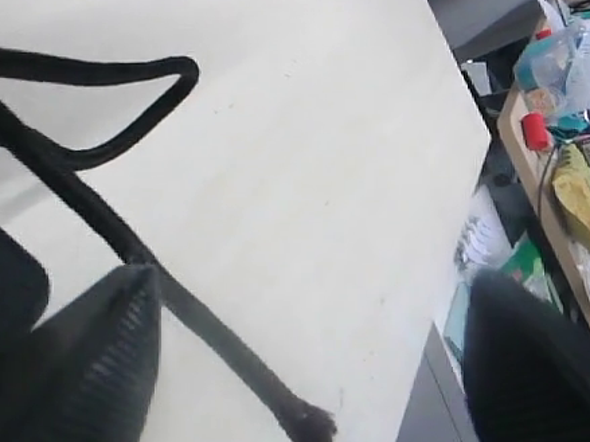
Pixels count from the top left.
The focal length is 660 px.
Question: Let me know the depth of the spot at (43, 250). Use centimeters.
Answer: Depth: 28.3 cm.

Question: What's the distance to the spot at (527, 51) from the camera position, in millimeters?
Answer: About 1334 mm from the camera.

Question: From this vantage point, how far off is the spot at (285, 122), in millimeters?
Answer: Its depth is about 464 mm.

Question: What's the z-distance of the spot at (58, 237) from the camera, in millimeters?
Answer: The depth is 290 mm.

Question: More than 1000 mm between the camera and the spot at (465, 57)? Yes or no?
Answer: Yes.

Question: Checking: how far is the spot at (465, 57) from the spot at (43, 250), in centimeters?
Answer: approx 256.3 cm

